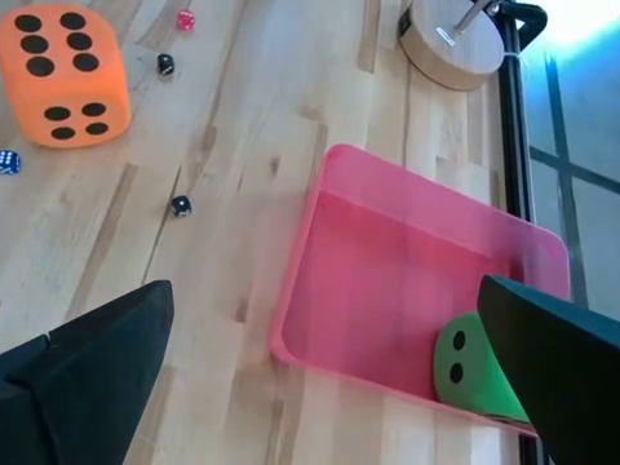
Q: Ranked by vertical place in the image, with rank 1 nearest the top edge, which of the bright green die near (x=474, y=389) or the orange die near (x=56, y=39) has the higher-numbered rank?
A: the bright green die
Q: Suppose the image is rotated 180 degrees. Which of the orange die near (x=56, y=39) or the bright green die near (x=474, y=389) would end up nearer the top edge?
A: the bright green die
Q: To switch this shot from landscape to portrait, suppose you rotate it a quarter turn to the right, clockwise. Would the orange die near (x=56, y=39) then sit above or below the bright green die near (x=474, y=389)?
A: above
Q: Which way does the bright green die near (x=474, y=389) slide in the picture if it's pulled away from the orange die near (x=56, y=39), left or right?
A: right
